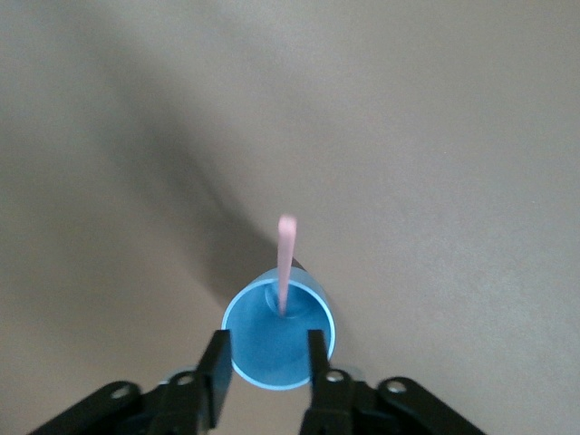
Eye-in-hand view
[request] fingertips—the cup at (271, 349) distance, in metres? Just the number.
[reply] 0.13
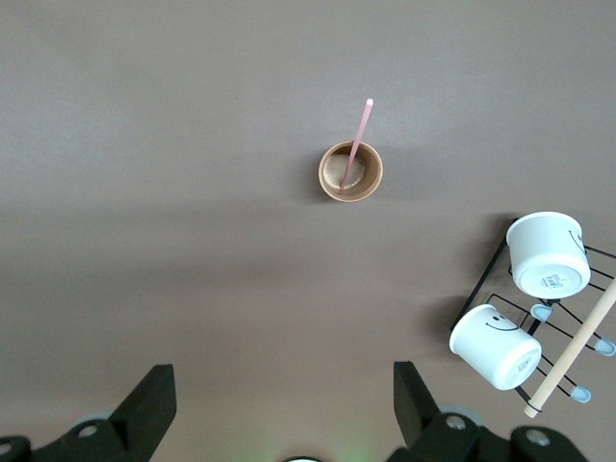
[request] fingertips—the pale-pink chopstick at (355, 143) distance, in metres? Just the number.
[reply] 0.37
